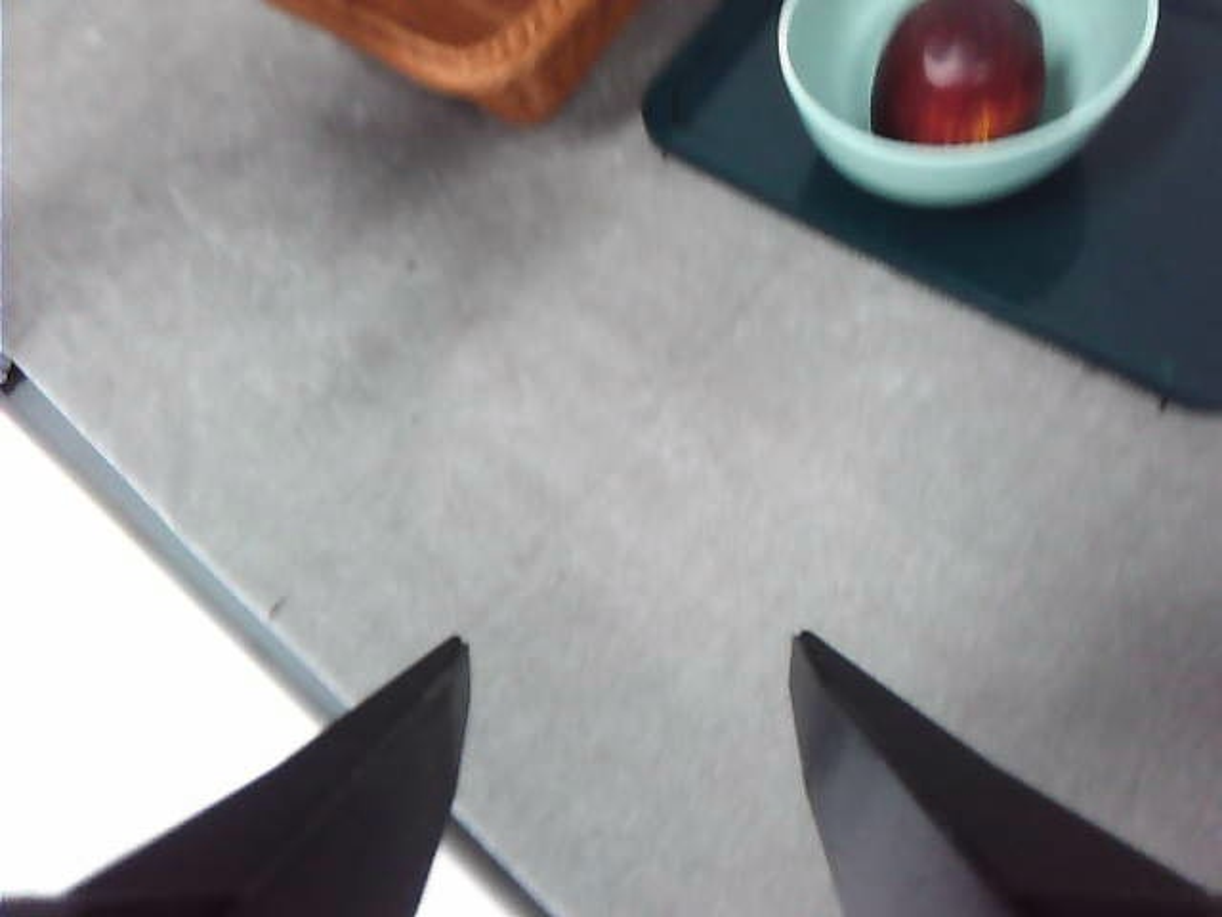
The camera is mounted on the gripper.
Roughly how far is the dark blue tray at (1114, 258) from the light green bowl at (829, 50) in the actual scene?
5.1 inches
